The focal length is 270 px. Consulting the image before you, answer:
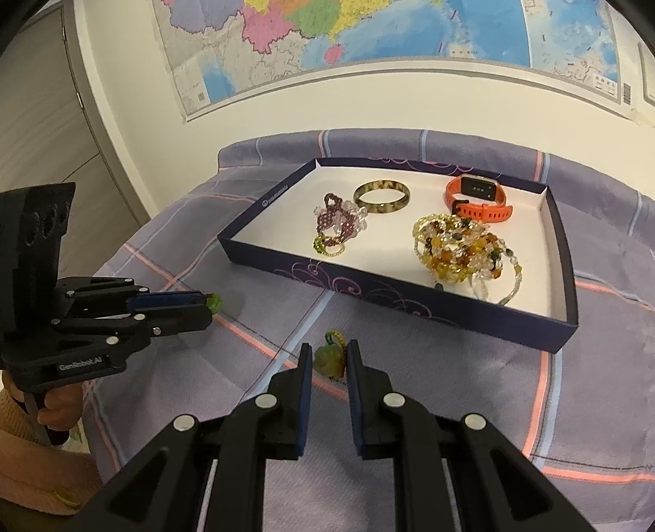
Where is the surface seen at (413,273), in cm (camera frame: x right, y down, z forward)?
(6.7, 0.5, 19.8)

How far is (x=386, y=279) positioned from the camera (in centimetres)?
16.1

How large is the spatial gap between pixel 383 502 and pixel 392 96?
44.0 cm

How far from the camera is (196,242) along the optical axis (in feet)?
1.009

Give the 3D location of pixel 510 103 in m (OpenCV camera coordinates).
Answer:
(0.232, -0.214, 0.233)

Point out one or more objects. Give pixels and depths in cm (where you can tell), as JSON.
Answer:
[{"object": "navy box", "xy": [404, 304], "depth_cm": 16.8}, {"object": "door", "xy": [35, 115]}, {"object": "orange watch", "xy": [477, 196], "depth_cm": 25.2}, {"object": "map", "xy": [369, 24]}, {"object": "green-yellow pendant", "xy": [329, 360], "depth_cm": 12.0}, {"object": "tortoiseshell bangle", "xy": [381, 197]}]

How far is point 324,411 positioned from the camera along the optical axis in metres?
0.136

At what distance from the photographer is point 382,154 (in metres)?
0.374

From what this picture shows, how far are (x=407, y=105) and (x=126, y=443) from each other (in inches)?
19.62

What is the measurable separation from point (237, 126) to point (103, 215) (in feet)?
3.388

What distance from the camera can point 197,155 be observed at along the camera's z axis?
0.693 meters

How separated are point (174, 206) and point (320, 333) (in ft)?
1.354

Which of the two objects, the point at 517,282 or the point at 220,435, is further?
the point at 517,282

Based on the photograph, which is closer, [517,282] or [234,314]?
[517,282]

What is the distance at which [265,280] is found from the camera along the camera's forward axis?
231mm

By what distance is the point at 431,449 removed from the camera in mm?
53

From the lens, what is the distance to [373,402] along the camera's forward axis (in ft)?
0.259

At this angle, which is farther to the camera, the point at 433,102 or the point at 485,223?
the point at 433,102
